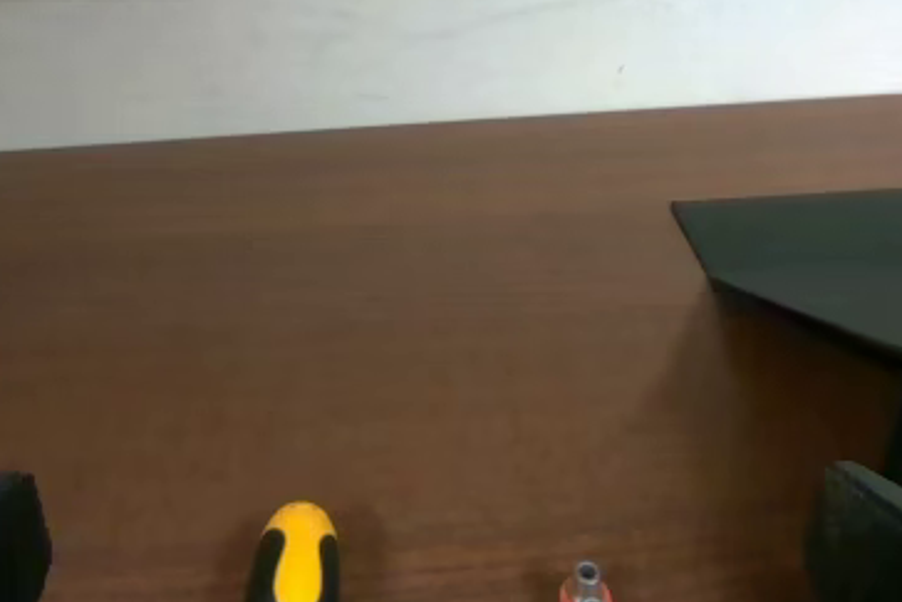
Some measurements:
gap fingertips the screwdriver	17.4 centimeters
